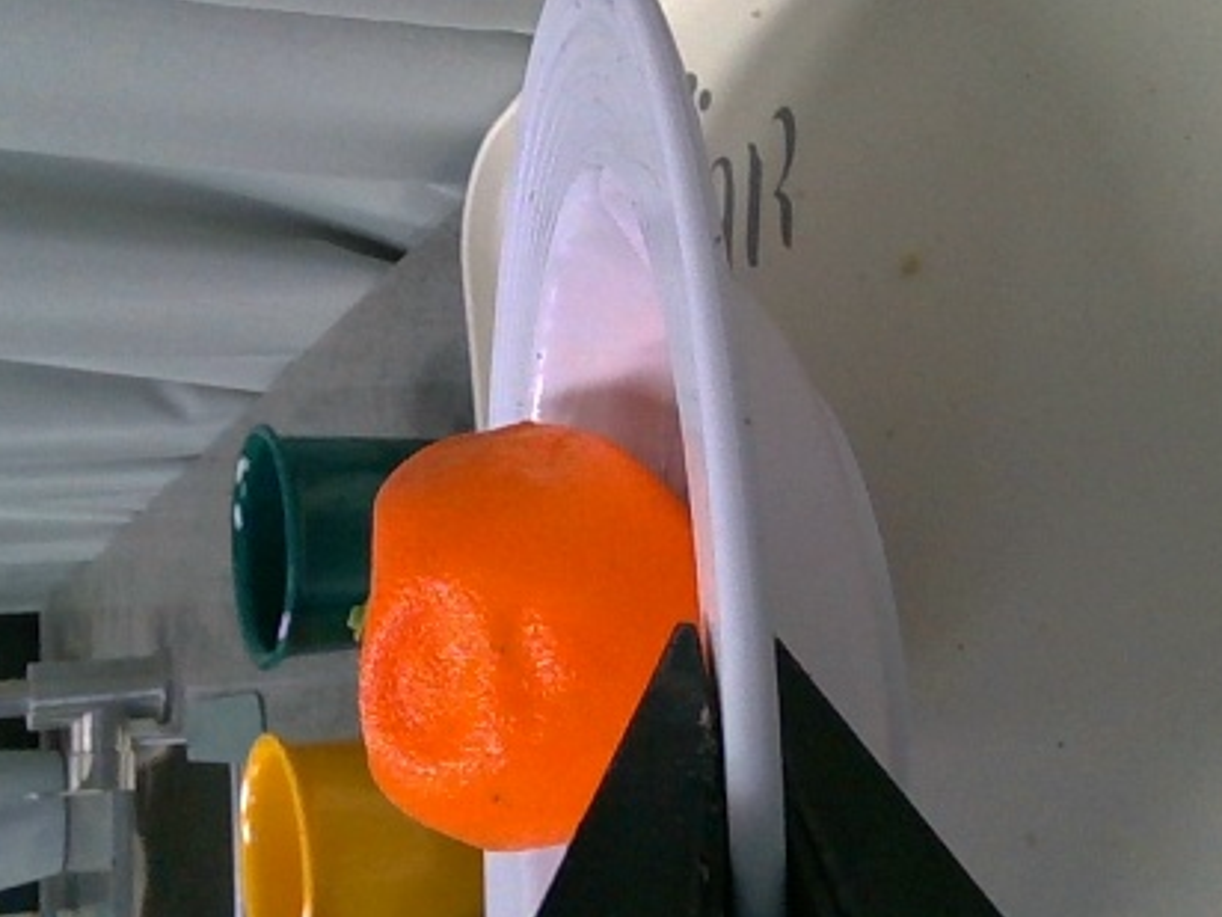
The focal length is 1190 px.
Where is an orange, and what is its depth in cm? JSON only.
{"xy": [535, 556], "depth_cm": 15.5}
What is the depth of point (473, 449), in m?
0.172
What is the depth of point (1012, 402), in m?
0.188
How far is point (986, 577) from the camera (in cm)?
19.2
